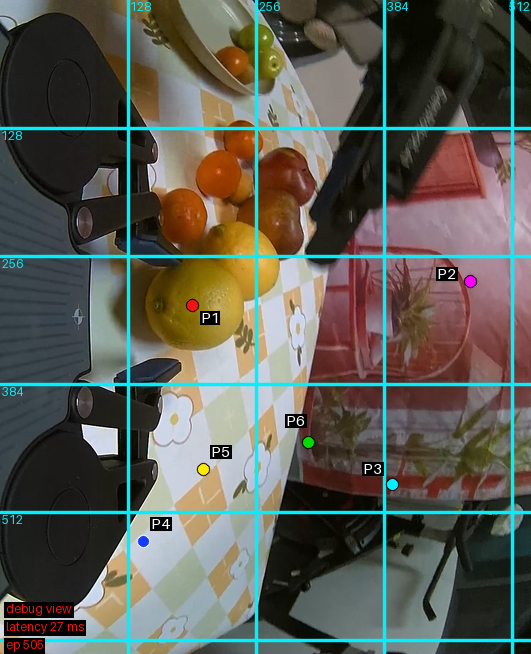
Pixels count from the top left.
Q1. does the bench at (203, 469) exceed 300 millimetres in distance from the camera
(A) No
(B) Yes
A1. A

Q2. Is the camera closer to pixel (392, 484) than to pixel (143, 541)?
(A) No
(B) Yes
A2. A

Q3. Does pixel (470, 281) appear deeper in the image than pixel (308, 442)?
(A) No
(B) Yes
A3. A

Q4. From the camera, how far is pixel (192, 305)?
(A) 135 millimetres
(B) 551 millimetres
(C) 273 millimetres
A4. A

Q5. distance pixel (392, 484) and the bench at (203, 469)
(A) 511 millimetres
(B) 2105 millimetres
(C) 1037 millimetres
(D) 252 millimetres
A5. C

